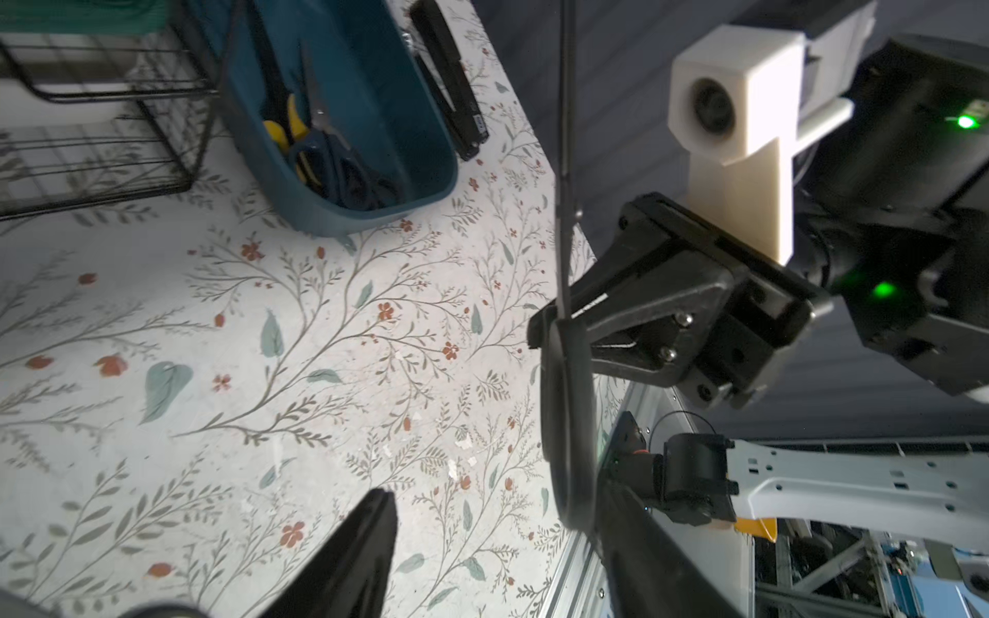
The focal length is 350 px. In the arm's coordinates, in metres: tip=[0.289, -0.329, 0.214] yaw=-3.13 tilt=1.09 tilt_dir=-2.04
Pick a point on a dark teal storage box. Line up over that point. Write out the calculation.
Dark teal storage box: pixel (382, 108)
Spot straight below the gripper: (293, 490)
Error right in the picture ≈ 0.004 m
Error up in the picture ≈ 0.325 m
Picture right, in the arm's axes = (cos(yaw), sin(yaw)) = (cos(-3.13), sin(-3.13)) = (-1.000, -0.012)
Picture up, in the arm's axes = (-sin(yaw), cos(yaw)) = (0.012, -1.000)
Move = error right · picture right + error up · picture up = 0.004 · (-1.000, -0.012) + 0.325 · (0.012, -1.000) = (0.000, -0.325) m
Goal = tip + move = (0.289, -0.329) + (0.000, -0.325) = (0.289, -0.654) m
Distance to move = √(0.000² + (-0.325)²) = 0.325 m
Lined up before moving (within 0.02 m)? 0.325 ≥ 0.02, so no
